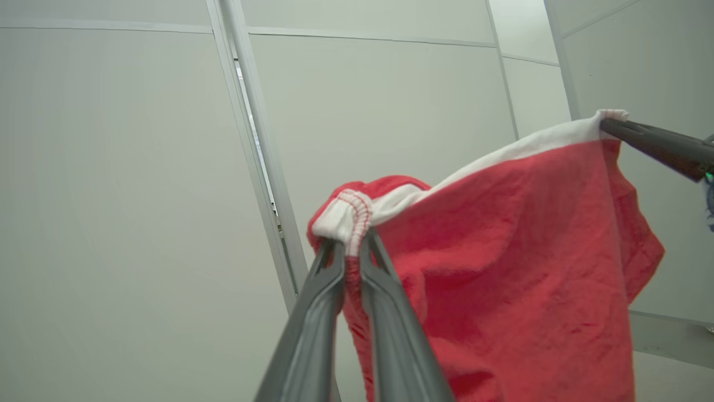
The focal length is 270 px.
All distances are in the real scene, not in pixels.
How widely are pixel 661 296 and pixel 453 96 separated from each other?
34.65 inches

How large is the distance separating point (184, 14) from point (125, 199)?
1.427 ft

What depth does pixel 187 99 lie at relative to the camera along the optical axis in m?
0.586

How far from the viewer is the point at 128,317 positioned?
49.7 cm

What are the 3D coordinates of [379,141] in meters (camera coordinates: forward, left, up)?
(0.828, -0.064, 0.217)

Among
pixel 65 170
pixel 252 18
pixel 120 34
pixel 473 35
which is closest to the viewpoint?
pixel 65 170

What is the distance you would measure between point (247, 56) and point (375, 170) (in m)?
0.441

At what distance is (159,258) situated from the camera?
1.750ft

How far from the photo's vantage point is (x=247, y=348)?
0.607 m

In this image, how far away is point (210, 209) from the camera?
592 millimetres

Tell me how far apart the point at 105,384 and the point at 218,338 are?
200mm

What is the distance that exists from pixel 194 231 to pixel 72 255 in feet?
0.662

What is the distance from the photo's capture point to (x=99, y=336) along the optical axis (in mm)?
469

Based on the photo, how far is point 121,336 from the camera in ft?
1.601

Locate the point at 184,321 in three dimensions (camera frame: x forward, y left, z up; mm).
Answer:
(546, 355, -222)

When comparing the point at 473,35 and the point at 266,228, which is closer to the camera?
the point at 266,228

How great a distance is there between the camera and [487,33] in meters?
1.117

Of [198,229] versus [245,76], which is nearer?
[198,229]

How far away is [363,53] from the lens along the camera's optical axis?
2.683 feet

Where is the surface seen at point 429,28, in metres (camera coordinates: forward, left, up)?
(0.956, -0.256, 0.661)

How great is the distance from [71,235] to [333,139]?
1.921 ft

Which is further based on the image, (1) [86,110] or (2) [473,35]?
(2) [473,35]

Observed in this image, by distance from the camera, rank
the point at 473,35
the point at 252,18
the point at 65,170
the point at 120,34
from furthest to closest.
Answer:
the point at 473,35
the point at 252,18
the point at 120,34
the point at 65,170
